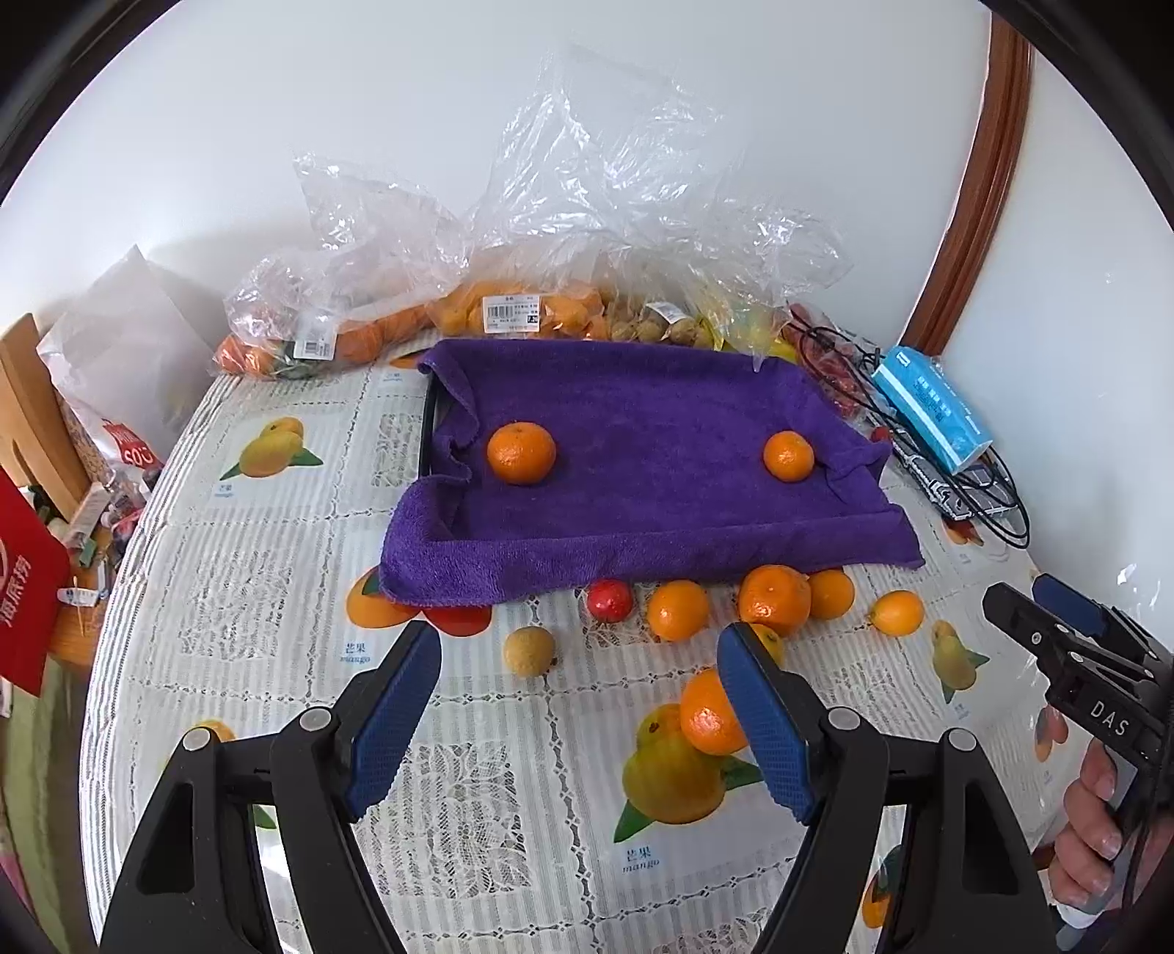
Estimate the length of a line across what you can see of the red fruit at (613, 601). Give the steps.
True size: about 2.5 cm
Edges: (585, 601), (633, 601)
Apparent size = 633 - 585 = 48 px
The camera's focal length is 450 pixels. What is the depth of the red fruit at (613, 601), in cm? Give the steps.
Distance = focal length * true size / apparent size = 450 * 2.5 / 48 = 23.4 cm
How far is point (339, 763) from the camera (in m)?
0.063
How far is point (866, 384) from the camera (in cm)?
42.3
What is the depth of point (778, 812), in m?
0.173
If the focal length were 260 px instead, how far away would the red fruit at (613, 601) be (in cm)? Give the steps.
Distance = focal length * true size / apparent size = 260 * 2.5 / 48 = 13.5 cm
